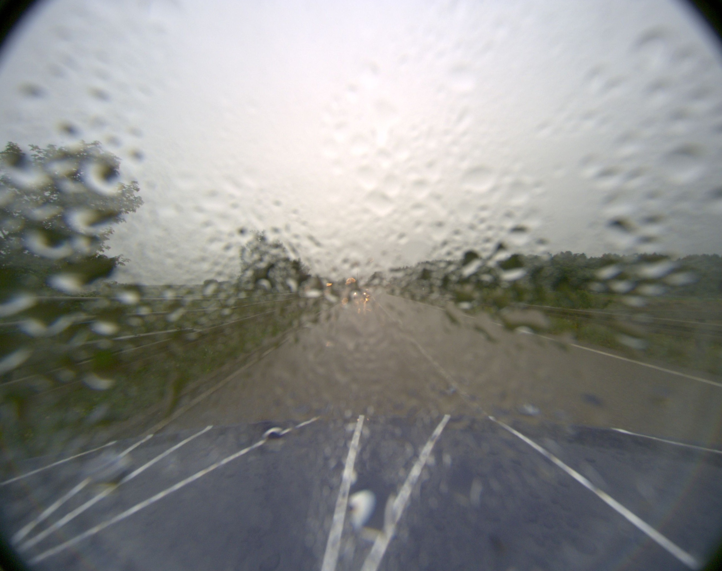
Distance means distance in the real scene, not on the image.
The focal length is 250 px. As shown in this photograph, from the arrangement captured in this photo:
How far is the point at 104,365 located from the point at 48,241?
828 cm

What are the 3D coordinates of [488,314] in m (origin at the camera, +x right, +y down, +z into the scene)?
(6.53, 1.36, 13.17)

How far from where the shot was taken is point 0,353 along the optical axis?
4.63 m

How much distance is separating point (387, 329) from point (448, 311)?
6914 mm

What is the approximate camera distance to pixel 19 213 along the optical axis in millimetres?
7194

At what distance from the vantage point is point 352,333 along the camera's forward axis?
9.10m

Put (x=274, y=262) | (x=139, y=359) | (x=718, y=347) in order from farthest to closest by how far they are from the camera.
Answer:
1. (x=274, y=262)
2. (x=718, y=347)
3. (x=139, y=359)

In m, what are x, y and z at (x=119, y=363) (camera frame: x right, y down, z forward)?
(-3.49, 1.08, 3.65)

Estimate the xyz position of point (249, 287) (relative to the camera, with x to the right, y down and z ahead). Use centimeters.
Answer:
(-1106, -14, 2473)

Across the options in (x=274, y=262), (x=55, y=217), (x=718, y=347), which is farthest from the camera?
(x=274, y=262)

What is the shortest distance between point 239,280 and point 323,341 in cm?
2013

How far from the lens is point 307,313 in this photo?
1482 centimetres

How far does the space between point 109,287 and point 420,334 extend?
12.1 meters

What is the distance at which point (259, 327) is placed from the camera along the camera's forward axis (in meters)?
7.98

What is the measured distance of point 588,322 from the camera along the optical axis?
6.69 metres

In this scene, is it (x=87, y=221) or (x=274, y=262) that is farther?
(x=274, y=262)

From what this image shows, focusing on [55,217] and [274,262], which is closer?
[55,217]

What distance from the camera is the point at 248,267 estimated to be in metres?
25.3

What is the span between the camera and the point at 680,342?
4.72 m

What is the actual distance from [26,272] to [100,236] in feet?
6.58

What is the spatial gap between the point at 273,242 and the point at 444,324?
19.7 m

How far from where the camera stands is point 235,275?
24.5 m
